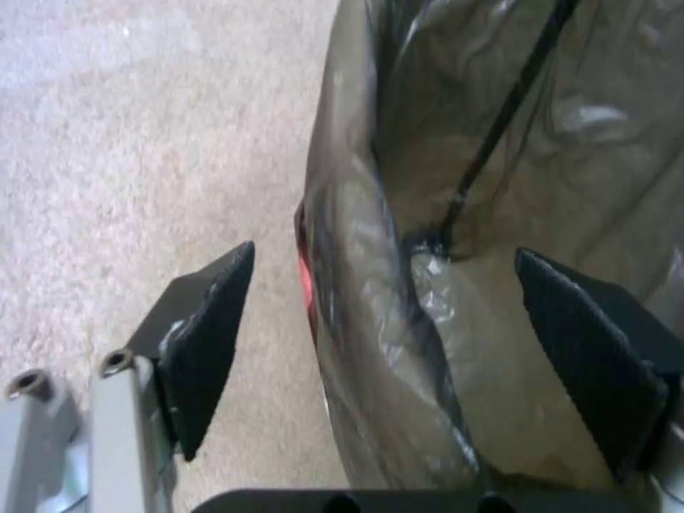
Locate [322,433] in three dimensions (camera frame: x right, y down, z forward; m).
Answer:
(-0.015, 0.107, 0.287)

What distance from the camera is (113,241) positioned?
0.919ft

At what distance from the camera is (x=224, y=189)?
0.314 m

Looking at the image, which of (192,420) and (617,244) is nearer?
(192,420)

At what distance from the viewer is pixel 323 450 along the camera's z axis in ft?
0.924

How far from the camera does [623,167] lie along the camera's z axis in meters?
0.213

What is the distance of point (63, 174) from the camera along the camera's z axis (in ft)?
0.940

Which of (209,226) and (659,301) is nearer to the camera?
(659,301)

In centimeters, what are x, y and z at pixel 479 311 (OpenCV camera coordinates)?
(12.8, 3.6, 32.2)

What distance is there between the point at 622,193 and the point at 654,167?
0.062 ft

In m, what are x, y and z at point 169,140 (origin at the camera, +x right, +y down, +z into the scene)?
(-0.154, -0.081, 0.314)

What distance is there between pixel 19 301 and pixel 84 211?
66mm

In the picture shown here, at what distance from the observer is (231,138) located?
330 millimetres

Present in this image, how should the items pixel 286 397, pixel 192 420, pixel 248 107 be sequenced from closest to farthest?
pixel 192 420
pixel 286 397
pixel 248 107

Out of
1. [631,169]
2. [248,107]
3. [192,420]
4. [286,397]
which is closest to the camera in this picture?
[192,420]

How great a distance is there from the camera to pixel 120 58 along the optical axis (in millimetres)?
326

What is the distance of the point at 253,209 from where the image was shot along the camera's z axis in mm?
317

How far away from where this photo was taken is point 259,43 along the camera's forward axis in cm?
36.7

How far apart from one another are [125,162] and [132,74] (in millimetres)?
71

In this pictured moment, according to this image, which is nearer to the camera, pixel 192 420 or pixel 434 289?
pixel 192 420

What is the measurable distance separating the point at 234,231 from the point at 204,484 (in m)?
0.151

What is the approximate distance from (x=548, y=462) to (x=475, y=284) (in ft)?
0.395

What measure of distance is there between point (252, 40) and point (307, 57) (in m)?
0.059
